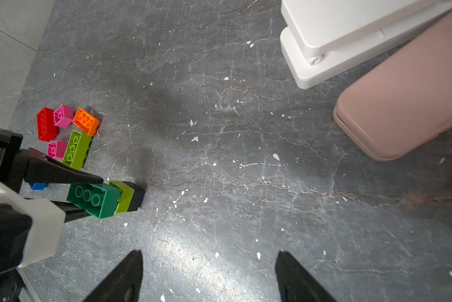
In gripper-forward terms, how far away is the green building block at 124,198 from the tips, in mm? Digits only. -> 139
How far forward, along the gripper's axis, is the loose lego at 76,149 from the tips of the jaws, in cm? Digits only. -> 24.0
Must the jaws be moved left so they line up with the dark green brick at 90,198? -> yep
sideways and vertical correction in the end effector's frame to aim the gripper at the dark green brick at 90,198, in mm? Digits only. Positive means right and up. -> [-147, -56]
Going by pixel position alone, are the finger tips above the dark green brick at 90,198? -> nope
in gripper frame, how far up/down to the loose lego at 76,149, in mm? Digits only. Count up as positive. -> -58
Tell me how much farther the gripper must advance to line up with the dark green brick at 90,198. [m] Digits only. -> 0.112
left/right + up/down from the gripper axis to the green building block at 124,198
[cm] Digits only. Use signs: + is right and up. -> [-12.3, -7.7]
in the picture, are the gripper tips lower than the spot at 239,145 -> yep
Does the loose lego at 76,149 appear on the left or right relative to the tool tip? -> left
